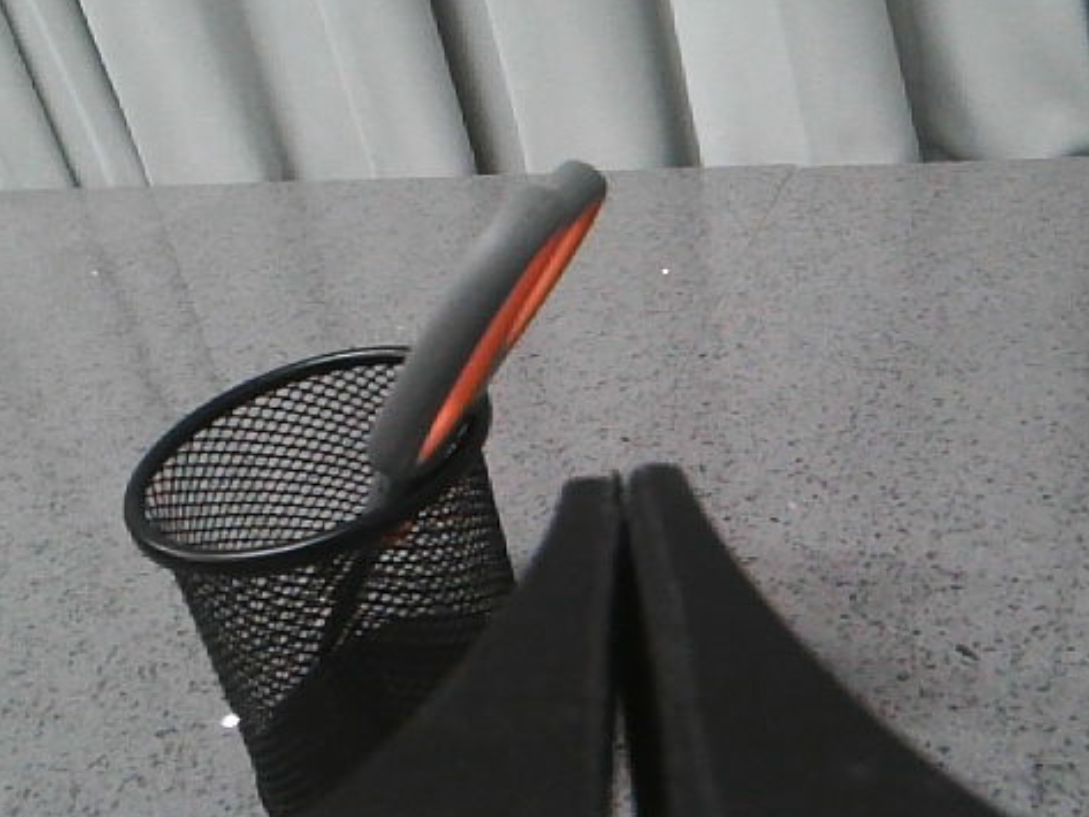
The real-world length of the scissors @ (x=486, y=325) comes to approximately 0.071 meters.
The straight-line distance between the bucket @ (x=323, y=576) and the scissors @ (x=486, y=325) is 0.080 meters.
